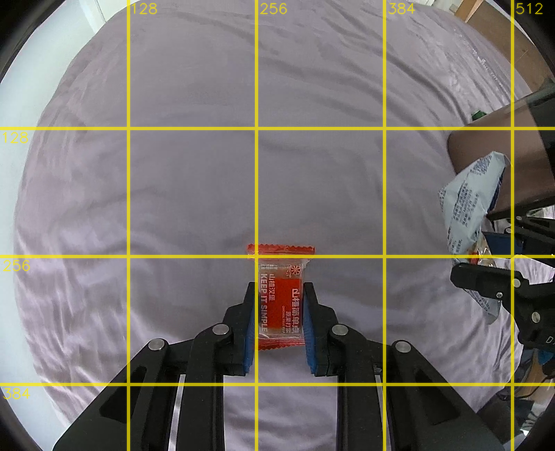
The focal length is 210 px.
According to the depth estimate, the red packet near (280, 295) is 108 millimetres from the camera.
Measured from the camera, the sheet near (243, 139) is 150 millimetres away.
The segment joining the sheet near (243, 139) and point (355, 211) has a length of 100 millimetres.
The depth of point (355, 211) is 149 millimetres.
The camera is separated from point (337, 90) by 170 millimetres.
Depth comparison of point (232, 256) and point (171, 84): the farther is point (171, 84).
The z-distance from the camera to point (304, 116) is 159 millimetres.
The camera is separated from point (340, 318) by 133 millimetres.
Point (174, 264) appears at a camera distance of 129 millimetres.
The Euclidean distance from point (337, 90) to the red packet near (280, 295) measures 192 millimetres.
